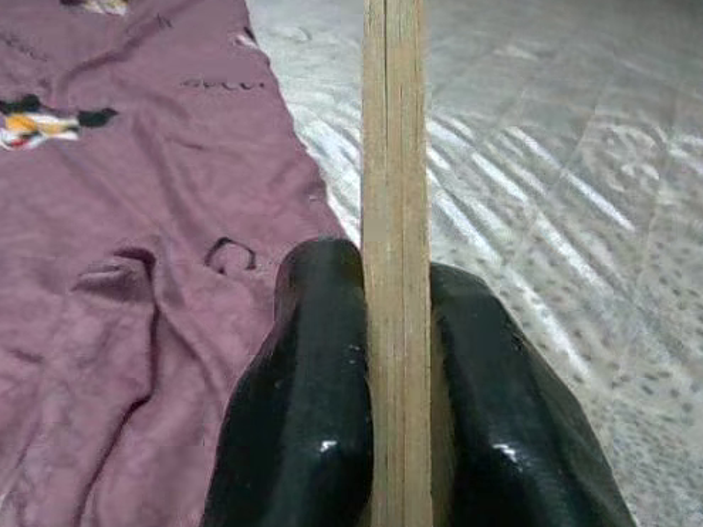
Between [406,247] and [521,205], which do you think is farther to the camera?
[521,205]

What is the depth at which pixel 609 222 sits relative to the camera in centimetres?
53.6

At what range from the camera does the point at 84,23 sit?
87.0cm

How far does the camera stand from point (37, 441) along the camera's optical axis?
0.236m

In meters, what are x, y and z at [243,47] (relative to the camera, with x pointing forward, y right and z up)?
(0.817, -0.156, 0.312)

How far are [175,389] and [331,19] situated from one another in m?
0.951

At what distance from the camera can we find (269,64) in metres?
0.796

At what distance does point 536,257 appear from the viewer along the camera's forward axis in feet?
1.591

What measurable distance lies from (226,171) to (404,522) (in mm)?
497

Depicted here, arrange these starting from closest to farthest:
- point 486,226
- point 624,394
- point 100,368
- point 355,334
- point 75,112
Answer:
point 355,334, point 100,368, point 624,394, point 486,226, point 75,112

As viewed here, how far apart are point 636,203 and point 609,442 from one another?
1.003 ft

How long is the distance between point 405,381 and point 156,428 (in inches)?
8.40

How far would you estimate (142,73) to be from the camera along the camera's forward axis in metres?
0.729

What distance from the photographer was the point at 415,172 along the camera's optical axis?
0.078 metres

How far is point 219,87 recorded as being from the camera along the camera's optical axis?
0.708 m

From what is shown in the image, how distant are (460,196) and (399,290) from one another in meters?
0.504

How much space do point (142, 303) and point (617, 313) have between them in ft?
1.103

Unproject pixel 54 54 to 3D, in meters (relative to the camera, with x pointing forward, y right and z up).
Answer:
(0.762, -0.402, 0.283)

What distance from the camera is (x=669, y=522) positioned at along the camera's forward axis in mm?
306

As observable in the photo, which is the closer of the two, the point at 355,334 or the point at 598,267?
the point at 355,334

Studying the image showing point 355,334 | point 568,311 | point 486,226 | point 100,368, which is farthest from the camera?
point 486,226

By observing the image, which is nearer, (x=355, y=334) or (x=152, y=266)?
(x=355, y=334)

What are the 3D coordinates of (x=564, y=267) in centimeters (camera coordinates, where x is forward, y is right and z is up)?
(47.6, 17.5, -0.3)
